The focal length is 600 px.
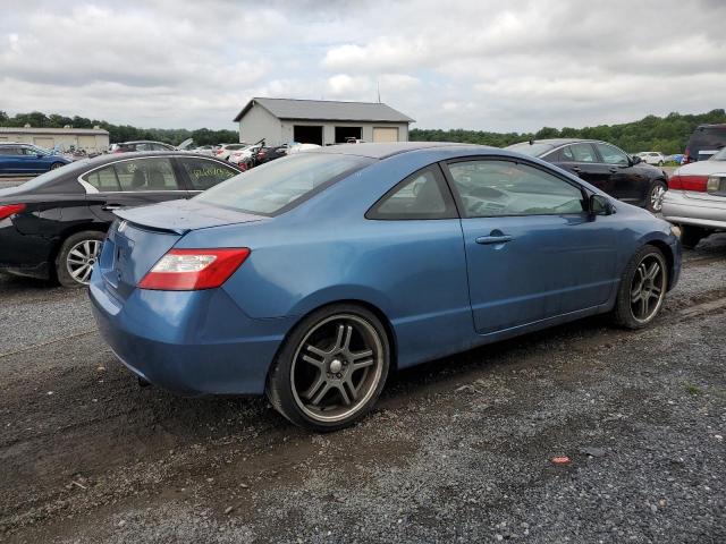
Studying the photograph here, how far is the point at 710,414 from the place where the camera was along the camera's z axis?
10.8 feet

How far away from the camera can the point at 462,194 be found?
3639mm

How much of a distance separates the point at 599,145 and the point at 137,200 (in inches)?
323

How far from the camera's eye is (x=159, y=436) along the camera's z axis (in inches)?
123

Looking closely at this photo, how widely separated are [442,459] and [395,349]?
67cm

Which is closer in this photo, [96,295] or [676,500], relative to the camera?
[676,500]

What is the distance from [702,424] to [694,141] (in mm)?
13343

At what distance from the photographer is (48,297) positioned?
5.91 m

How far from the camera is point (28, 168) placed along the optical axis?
87.8ft

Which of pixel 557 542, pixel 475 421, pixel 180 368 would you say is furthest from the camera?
pixel 475 421

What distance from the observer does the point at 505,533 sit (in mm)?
2318

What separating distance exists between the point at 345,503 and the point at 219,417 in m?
1.10

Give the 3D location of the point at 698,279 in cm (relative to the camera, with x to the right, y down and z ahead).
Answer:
(365, 8, 648)

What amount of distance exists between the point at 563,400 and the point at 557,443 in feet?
1.79

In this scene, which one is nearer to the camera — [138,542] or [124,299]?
[138,542]

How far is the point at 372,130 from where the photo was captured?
49469 millimetres

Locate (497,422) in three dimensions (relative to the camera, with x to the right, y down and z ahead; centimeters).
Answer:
(73, 82, 324)

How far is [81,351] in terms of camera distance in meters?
4.32

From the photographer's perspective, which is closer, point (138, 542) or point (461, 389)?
point (138, 542)

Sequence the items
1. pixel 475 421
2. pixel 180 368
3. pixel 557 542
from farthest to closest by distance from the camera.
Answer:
pixel 475 421, pixel 180 368, pixel 557 542

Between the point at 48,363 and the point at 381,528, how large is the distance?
2886 mm

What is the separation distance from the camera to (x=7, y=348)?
14.6ft

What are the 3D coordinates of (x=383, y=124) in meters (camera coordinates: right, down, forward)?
(1.75, -12.37, 49.78)
